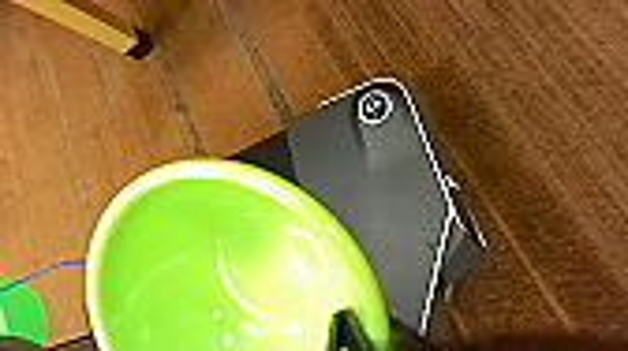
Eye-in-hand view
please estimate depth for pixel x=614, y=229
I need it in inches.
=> 24.4 inches from the camera.
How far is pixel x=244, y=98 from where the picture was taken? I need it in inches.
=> Depth: 39.9 inches.
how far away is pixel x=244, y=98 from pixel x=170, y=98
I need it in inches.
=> ~12.7 inches
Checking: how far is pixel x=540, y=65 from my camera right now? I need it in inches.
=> About 27.1 inches.
